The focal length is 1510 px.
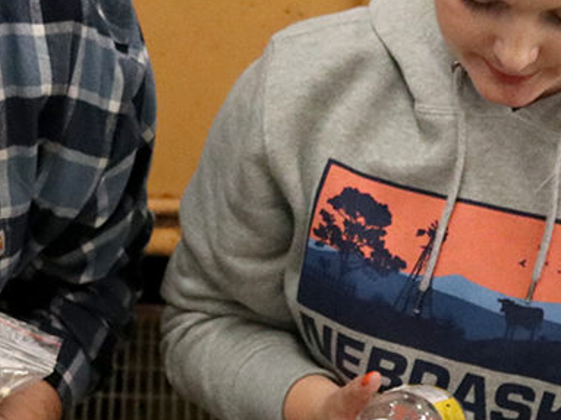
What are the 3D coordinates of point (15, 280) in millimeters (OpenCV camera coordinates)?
(-260, 69, 1463)

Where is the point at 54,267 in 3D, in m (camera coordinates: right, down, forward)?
(-0.22, 0.06, 1.45)

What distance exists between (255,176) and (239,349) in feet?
0.54

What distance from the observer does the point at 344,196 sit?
4.35ft

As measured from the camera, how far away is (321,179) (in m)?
1.33

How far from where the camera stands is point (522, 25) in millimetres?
1202

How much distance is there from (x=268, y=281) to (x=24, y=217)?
9.2 inches

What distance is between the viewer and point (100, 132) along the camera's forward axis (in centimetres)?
134

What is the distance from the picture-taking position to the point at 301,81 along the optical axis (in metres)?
1.34

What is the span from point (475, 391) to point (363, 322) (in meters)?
0.11

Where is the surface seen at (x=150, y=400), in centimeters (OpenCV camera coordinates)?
(-27, 39, 314)

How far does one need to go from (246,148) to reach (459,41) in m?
0.22

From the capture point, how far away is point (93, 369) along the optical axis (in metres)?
1.46

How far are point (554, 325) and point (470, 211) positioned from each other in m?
0.12

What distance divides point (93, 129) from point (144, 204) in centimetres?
17

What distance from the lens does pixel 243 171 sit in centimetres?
136

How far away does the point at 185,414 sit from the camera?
3.10m

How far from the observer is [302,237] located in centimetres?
137
